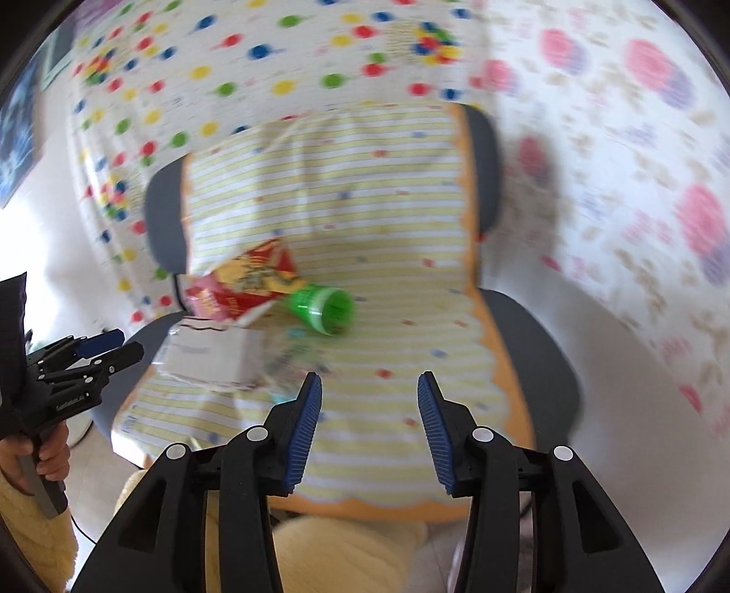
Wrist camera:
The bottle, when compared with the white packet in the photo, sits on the right.
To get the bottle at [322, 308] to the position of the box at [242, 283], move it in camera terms 13.1 centimetres to the left, 3.9 centimetres up and 2.7 centimetres forward.
